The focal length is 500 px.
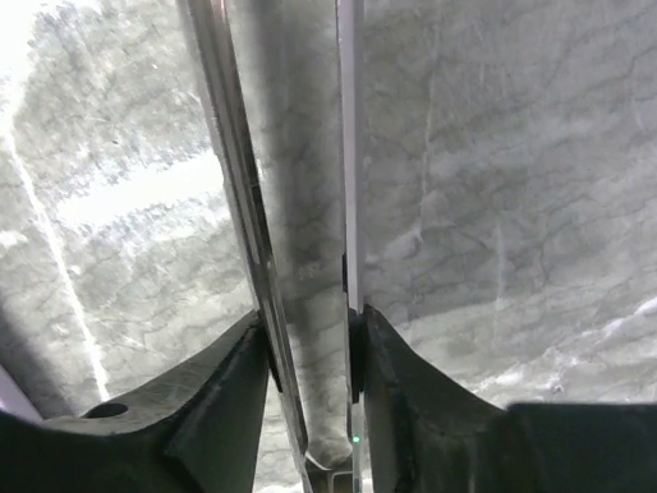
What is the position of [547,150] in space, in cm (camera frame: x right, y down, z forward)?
(5.2, -2.3, 11.8)

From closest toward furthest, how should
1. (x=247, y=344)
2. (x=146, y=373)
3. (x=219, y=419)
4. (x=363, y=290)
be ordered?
(x=219, y=419) → (x=247, y=344) → (x=363, y=290) → (x=146, y=373)

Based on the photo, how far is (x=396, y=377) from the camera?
9.0 centimetres

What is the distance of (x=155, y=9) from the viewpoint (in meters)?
0.102

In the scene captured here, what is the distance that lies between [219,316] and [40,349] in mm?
62

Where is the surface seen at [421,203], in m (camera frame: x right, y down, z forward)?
(0.023, -0.011, 0.127)

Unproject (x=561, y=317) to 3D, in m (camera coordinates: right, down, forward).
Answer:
(0.069, 0.021, 0.148)

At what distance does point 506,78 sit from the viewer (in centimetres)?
10.8

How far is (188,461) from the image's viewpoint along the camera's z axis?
2.65 inches

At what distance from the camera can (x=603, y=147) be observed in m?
0.117

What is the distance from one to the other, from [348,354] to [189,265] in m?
0.052

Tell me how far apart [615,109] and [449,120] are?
0.121ft

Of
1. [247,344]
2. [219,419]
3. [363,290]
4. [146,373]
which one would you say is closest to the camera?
[219,419]

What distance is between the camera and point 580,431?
0.105ft

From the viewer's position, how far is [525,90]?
110mm

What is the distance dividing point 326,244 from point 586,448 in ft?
0.346

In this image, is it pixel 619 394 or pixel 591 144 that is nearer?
pixel 591 144

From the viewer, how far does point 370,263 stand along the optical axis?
13.8 cm

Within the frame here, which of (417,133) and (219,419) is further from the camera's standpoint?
(417,133)

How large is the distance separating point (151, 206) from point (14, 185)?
34 millimetres

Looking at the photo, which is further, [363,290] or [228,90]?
[363,290]

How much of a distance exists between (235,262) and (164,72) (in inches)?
2.06

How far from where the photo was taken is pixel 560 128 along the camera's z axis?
114 mm
